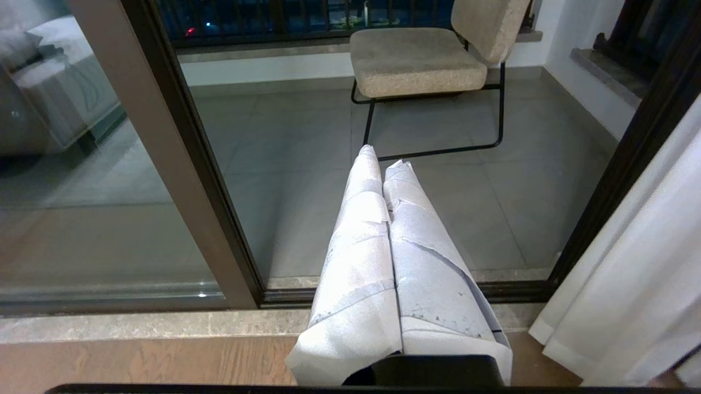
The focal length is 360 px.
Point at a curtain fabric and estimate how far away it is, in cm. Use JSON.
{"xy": [616, 327], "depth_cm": 78.3}
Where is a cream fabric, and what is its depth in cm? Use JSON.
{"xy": [409, 61], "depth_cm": 152.4}
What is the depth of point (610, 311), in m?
0.769
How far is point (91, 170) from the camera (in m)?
1.671
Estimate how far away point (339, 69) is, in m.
2.229
